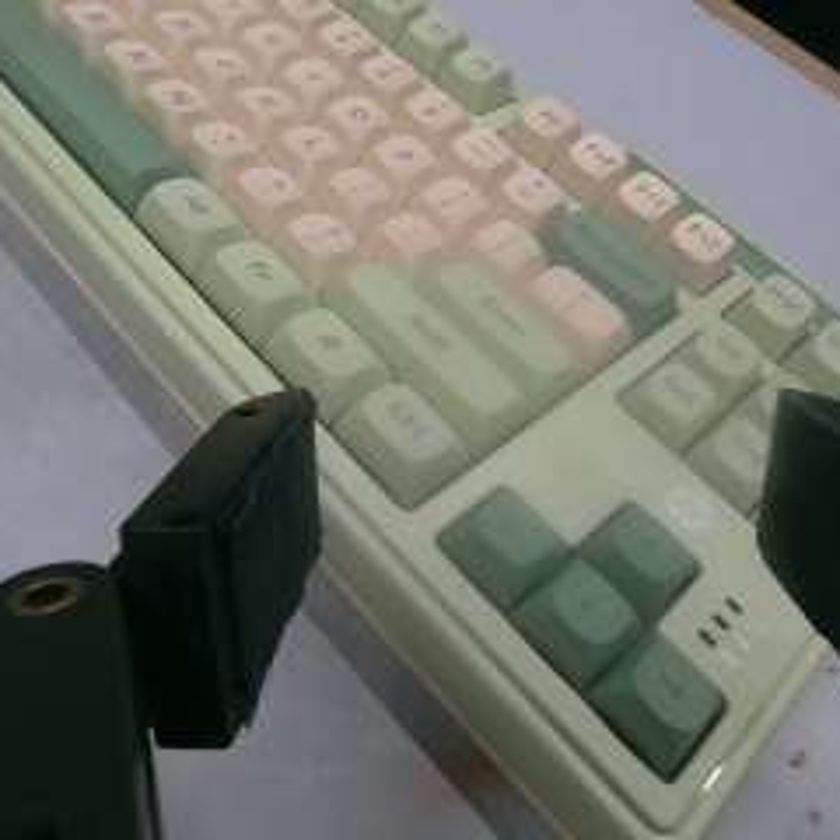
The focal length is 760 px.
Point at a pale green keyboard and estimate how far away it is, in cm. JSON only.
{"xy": [344, 222], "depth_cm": 18.1}
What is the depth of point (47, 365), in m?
0.165
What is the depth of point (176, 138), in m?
0.182
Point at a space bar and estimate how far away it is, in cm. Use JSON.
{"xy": [113, 145], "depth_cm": 17.2}
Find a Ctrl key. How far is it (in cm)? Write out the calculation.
Position in the image: (393, 428)
Edges: (361, 403), (442, 484)
Apparent size = √((442 - 361)² + (484 - 403)²) = 115 px
Physical size ≈ 2.2 cm
Distance = focal length · physical size / apparent size = 760 · 2.2 / 115 = 14.5 cm
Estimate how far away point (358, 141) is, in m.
0.198
